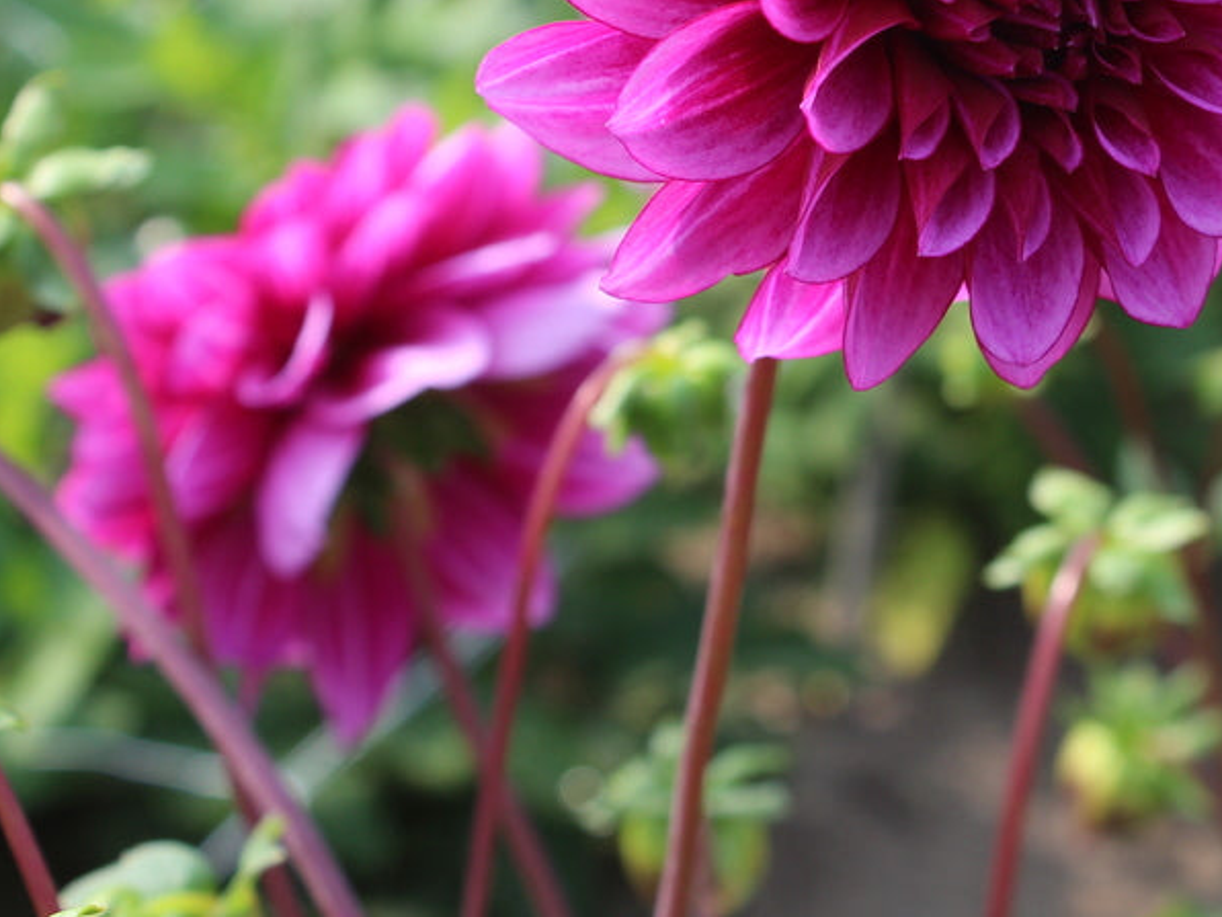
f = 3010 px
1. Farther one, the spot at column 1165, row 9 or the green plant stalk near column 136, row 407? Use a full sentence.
From the camera's viewpoint, the farther of the spot at column 1165, row 9 and the green plant stalk near column 136, row 407 is the green plant stalk near column 136, row 407.
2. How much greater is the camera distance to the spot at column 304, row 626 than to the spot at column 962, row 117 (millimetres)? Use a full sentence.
Seen from the camera, the spot at column 304, row 626 lies further off than the spot at column 962, row 117 by about 113 mm.
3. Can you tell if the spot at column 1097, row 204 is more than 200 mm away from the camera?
yes
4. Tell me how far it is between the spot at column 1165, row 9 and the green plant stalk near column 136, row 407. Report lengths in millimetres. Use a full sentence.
The 3D distance between the spot at column 1165, row 9 and the green plant stalk near column 136, row 407 comes to 147 mm.
